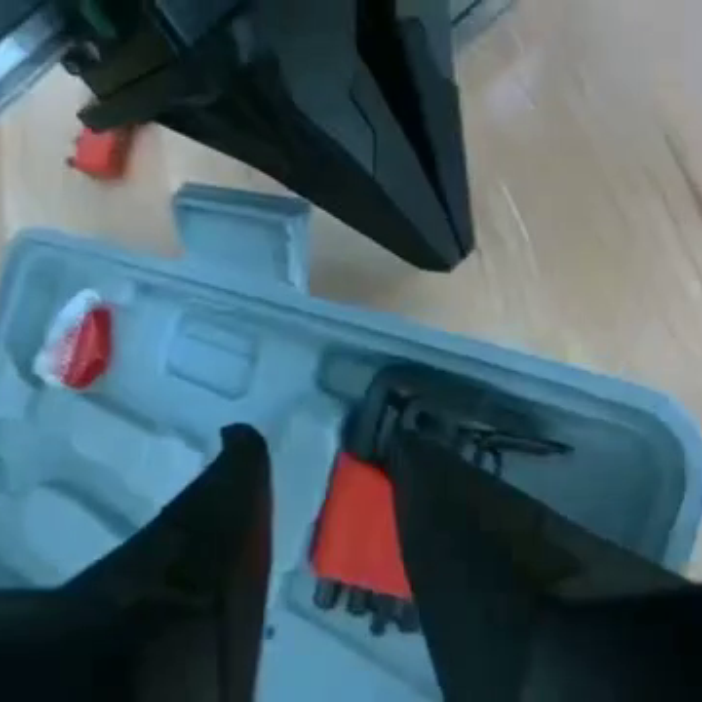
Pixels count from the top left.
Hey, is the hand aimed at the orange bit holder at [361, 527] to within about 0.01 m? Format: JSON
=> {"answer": false}
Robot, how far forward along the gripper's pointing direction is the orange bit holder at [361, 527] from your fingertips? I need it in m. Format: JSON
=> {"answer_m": 0.019}
